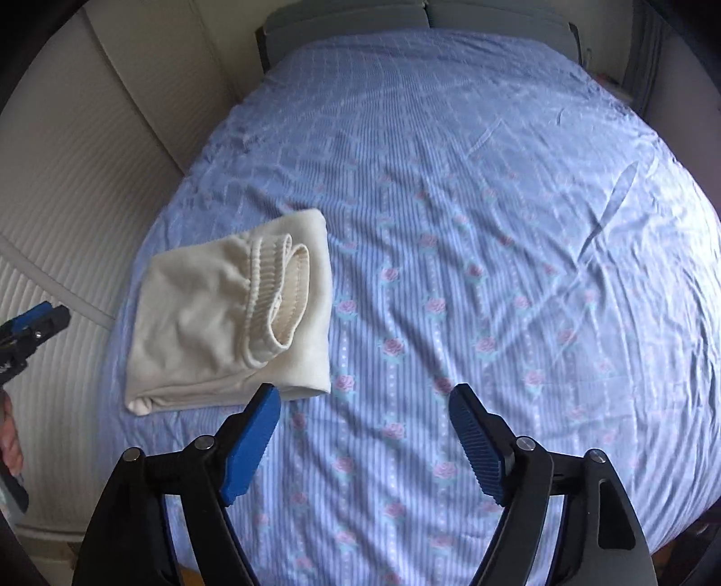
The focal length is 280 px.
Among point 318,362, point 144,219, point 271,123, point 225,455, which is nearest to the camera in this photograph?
point 225,455

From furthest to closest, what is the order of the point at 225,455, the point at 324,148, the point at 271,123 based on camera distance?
the point at 271,123 > the point at 324,148 > the point at 225,455

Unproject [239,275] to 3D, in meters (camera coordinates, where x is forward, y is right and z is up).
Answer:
(0.310, -0.151, 0.041)

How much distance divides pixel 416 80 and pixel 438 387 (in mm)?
803

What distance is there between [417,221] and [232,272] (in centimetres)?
25.0

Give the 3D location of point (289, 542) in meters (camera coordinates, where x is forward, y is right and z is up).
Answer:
(0.226, -0.086, -0.265)

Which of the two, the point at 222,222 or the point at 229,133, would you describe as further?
the point at 229,133

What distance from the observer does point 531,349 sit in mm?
262

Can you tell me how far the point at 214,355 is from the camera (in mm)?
280

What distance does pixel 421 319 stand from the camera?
30.0 cm

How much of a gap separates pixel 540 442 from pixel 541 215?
302 mm

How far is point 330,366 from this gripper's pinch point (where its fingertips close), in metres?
0.177

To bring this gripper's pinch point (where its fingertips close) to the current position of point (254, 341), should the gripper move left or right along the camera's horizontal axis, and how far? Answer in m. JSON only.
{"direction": "left", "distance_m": 0.113}

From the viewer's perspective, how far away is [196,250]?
352mm

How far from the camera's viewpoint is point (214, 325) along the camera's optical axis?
0.292 metres

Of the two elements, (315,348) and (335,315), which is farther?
(335,315)

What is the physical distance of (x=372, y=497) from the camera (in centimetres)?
23.8

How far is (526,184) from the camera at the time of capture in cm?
35.2

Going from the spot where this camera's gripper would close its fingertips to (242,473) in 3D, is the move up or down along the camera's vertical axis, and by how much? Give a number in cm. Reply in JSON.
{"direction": "down", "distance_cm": 2.0}

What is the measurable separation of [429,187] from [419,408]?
303mm

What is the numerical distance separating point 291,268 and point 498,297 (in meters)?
0.236

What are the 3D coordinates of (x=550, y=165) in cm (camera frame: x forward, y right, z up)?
(36.3, 33.0, 25.6)

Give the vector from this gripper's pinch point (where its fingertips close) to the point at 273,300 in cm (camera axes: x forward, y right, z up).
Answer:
(14.0, -9.2, 4.5)

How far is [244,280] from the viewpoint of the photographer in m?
0.304

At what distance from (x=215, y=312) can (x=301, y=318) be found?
11.6cm

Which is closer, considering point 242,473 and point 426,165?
point 242,473

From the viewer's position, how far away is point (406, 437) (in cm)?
25.8
